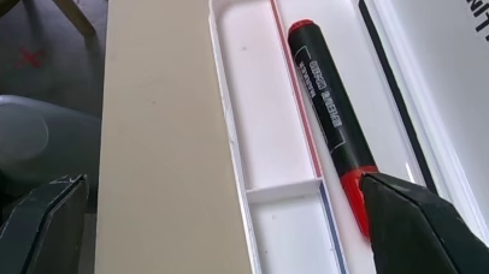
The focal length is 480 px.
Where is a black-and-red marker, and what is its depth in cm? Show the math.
Position in the image: (346, 141)
Edge pixels: (324, 133), (357, 120)
Apparent size = √((357 - 324)² + (133 - 120)²) = 35 px
Physical size ≈ 1.6 cm
Depth = focal length × physical size / apparent size = 480 × 1.6 / 35 = 21.9 cm
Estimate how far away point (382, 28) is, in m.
0.247
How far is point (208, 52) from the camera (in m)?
0.278
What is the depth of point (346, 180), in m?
0.218
